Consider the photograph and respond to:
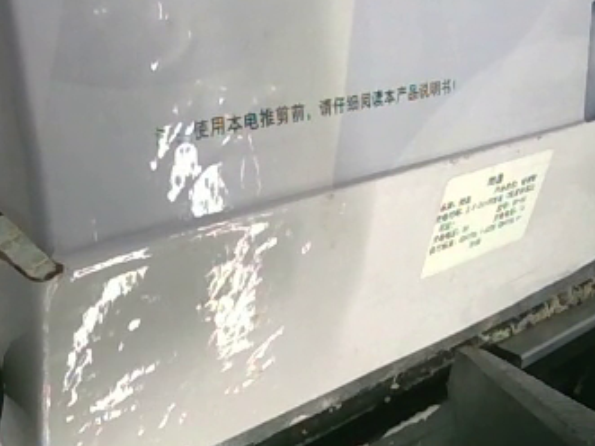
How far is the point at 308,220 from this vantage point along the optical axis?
0.535 ft

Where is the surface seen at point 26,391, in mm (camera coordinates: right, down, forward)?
(-50, 31, 138)

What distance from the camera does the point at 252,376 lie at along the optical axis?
0.172 meters

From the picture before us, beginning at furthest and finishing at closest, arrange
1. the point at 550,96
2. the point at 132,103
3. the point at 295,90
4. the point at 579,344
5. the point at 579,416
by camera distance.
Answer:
the point at 579,344 > the point at 550,96 > the point at 295,90 > the point at 132,103 > the point at 579,416

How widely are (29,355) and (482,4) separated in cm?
12.7

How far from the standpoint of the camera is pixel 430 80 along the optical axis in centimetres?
17.9

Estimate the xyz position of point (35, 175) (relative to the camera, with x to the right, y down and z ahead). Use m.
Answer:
(-0.042, -0.008, 0.123)

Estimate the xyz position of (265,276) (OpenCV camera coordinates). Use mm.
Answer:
(-7, 11, 161)

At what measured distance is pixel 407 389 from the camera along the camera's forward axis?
1.388ft

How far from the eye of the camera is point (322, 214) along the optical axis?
16.6 cm

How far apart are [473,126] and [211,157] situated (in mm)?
78

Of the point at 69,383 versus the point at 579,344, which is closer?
the point at 69,383

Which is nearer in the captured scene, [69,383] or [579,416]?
[579,416]

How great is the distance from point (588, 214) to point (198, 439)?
0.487ft

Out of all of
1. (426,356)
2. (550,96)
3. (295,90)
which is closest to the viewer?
(295,90)

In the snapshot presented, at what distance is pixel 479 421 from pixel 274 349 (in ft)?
0.176

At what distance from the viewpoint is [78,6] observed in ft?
0.399

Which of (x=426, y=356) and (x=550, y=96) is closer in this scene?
(x=550, y=96)

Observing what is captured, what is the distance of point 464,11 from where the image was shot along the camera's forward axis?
18.3 cm

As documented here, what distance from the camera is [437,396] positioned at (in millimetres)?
433

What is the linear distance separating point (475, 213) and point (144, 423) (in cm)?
10.2

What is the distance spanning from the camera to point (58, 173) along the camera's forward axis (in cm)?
12.5

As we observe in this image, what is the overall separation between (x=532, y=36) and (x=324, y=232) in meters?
0.079
